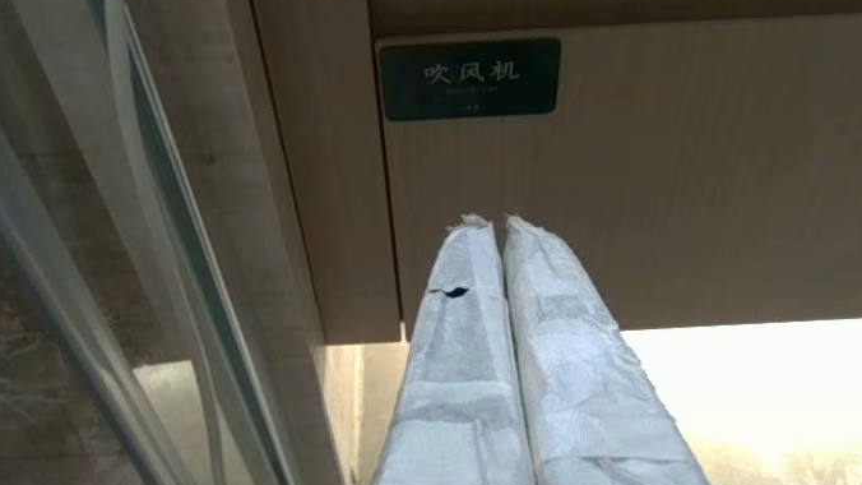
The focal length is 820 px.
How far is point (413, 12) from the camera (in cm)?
43.4
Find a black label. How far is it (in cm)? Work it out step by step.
Position in the image: (445, 78)
Edge pixels: (381, 84), (557, 75)
Apparent size = sqrt((557 - 381)^2 + (84 - 75)^2) = 176 px
Physical size ≈ 10.0 cm
Depth = focal length * physical size / apparent size = 820 * 10.0 / 176 = 46.6 cm
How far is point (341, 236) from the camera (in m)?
0.557
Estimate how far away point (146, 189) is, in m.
0.286
